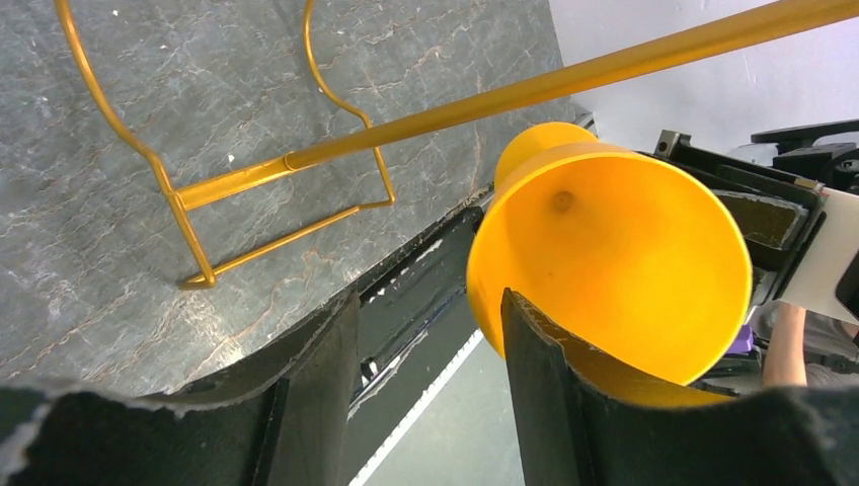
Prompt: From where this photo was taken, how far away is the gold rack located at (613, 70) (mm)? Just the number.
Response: 150

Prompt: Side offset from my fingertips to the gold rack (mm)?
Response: 63 right

